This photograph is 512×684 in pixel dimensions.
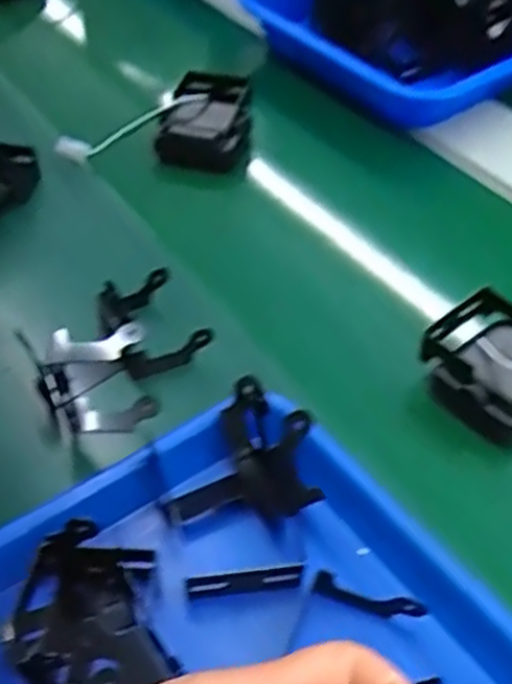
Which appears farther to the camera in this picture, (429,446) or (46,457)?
(46,457)

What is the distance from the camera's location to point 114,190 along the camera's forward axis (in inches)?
26.35

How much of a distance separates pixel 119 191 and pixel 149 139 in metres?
0.051

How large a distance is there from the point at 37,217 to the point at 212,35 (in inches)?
25.84

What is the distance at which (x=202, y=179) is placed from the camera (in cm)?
67.0

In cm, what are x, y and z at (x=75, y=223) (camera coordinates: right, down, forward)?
(-14.8, -9.7, 63.8)

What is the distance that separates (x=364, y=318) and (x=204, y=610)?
1.495ft

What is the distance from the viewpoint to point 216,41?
1180 mm

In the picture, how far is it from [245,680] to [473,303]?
33.2 cm

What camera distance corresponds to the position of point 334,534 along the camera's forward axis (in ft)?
1.319

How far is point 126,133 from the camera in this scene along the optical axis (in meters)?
0.655

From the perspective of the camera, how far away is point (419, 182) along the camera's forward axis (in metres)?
0.901

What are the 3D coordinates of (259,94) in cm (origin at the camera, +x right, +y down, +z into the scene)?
(0.3, -25.4, 82.2)

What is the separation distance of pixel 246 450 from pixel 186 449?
1.43 inches

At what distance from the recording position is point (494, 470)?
49.0cm

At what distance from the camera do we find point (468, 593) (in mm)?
375

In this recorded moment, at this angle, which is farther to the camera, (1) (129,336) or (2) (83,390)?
(2) (83,390)

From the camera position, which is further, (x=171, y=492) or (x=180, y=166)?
(x=180, y=166)

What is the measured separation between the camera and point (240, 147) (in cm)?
65.4

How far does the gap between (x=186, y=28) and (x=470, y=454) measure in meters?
0.851

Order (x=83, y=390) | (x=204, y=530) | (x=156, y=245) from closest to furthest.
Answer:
(x=204, y=530), (x=83, y=390), (x=156, y=245)

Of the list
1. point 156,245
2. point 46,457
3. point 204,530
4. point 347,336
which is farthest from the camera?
point 347,336

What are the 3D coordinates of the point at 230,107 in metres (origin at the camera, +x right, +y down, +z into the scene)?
(-0.023, -0.203, 0.689)
